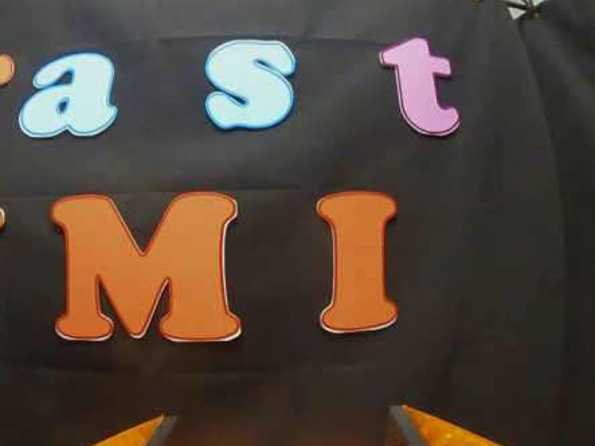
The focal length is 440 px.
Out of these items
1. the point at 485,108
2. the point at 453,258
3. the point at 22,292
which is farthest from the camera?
the point at 485,108

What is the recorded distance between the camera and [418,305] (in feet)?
3.104

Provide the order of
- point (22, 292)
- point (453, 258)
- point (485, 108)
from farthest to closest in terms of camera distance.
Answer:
1. point (485, 108)
2. point (453, 258)
3. point (22, 292)

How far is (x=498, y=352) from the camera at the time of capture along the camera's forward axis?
0.950m

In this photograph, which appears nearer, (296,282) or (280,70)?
(296,282)

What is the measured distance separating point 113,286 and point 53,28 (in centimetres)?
87.7

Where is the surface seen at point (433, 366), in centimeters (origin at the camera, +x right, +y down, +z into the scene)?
(31.2, 36.9, 92.1)

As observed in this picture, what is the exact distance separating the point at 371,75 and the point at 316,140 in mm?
284

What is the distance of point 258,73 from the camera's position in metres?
1.040

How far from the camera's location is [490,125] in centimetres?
111.9

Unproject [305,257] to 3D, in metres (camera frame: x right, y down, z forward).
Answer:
(0.017, 0.082, 0.923)

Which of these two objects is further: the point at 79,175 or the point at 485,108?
the point at 485,108

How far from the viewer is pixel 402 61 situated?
1125mm

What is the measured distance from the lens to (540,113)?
3.807 feet

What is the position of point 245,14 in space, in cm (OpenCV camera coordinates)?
(-14.0, -67.5, 110.5)

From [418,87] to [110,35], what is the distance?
0.848 m

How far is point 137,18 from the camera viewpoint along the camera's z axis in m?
1.052

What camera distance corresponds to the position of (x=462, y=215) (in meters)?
1.025

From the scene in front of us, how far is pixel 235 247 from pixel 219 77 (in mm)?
491

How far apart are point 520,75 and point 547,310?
0.816m

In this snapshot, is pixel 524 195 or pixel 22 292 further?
pixel 524 195

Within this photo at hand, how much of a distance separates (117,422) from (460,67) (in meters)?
1.373

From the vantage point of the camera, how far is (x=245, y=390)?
0.835 metres
